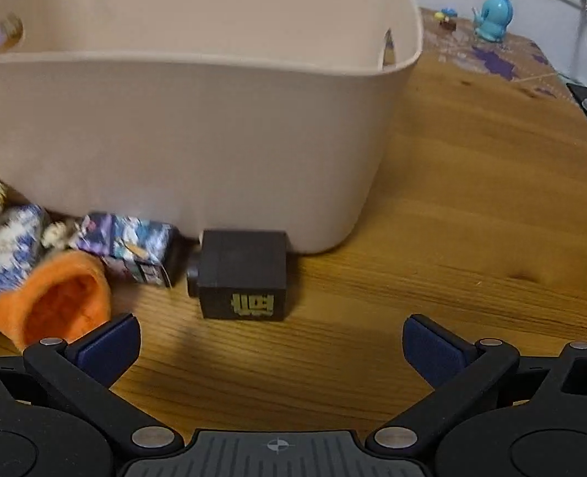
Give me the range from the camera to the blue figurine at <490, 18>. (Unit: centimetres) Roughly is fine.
44cm.
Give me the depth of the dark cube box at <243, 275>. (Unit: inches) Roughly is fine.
Close to 7in.
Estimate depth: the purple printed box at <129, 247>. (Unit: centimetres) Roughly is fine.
Roughly 19cm.
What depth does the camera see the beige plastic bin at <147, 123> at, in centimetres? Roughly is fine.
Estimated at 15cm.
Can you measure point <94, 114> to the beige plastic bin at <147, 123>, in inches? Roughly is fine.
That's roughly 1in.
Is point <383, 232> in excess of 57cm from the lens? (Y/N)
N
